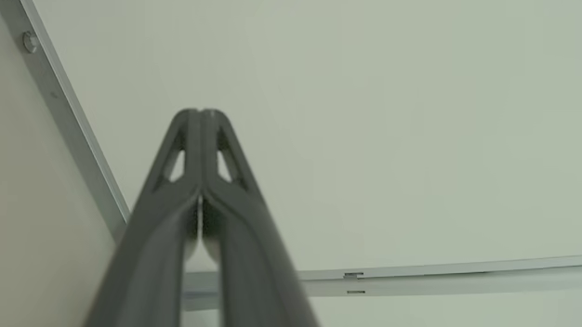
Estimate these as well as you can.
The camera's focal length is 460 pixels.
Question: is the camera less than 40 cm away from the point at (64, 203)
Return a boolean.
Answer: False

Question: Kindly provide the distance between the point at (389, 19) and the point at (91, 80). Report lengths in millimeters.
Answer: 431

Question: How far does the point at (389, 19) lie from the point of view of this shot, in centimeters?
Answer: 59.8

